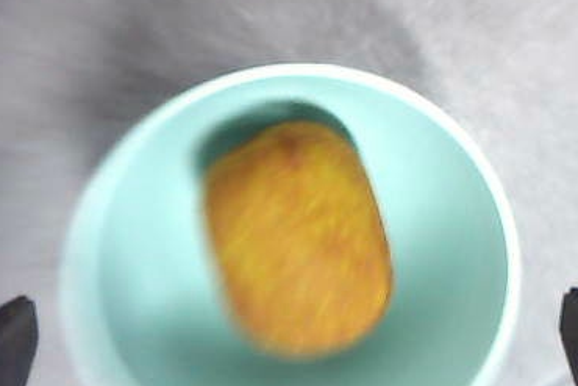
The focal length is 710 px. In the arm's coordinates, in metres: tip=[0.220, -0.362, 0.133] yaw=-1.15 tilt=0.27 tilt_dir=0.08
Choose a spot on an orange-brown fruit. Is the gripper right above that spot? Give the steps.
Orange-brown fruit: pixel (296, 227)
Spot straight below the gripper: (283, 222)
Error right in the image ≈ 0.004 m
Error up in the image ≈ -0.002 m
Image right, in the arm's axes = (cos(yaw), sin(yaw)) = (cos(-1.15), sin(-1.15)) = (0.408, -0.913)
Image up, in the arm's axes = (-sin(yaw), cos(yaw)) = (0.913, 0.408)
Move = error right · image right + error up · image up = 0.004 · (0.408, -0.913) + (-0.002) · (0.913, 0.408) = (0.000, -0.004) m
New position = tip + move = (0.220, -0.362) + (0.000, -0.004) = (0.220, -0.366) m
Distance to move = √(0.000² + (-0.004)²) = 0.004 m
Lined up (within 0.02 m)? 0.004 < 0.02, so yes
